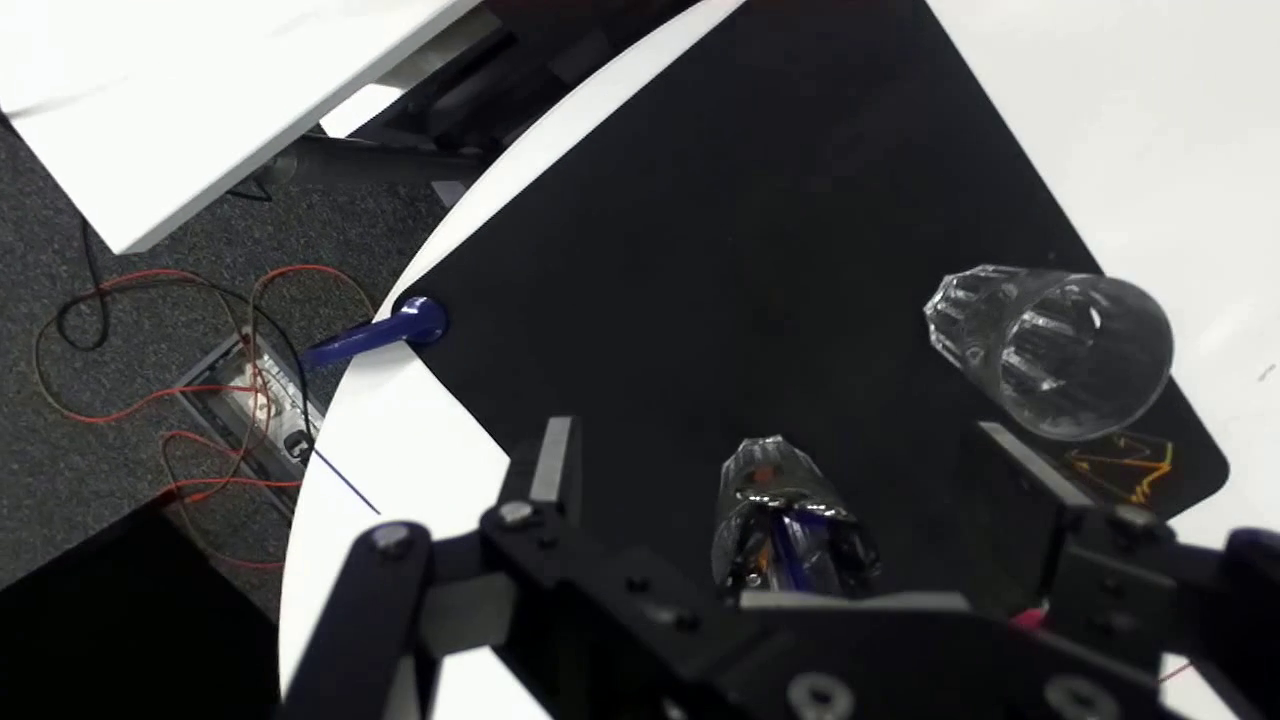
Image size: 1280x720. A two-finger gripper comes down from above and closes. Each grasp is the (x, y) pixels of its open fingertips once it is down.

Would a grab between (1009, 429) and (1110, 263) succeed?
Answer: Yes

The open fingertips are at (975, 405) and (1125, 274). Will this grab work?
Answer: Yes

